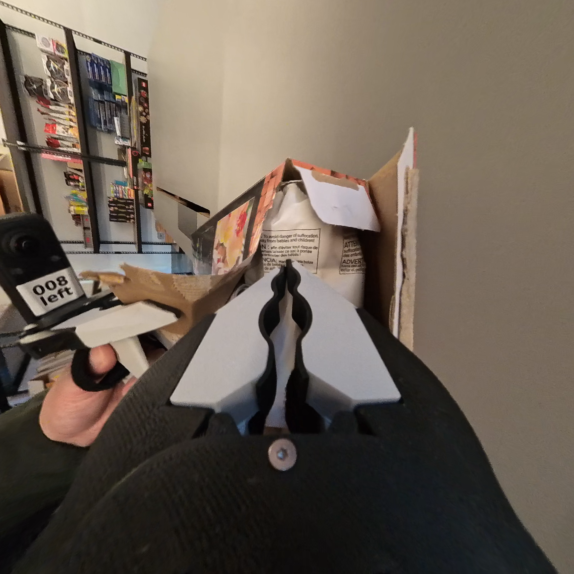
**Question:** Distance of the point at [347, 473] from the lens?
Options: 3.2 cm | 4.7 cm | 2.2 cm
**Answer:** 4.7 cm

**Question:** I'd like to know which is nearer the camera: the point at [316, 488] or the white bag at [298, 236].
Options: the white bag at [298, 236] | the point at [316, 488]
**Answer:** the point at [316, 488]

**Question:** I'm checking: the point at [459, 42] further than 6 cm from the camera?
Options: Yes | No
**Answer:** Yes

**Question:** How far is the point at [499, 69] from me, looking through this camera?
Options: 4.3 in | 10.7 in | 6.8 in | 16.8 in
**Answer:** 4.3 in

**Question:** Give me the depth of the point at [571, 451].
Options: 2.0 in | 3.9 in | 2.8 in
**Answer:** 3.9 in

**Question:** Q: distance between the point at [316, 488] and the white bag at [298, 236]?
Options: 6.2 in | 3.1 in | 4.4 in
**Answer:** 4.4 in

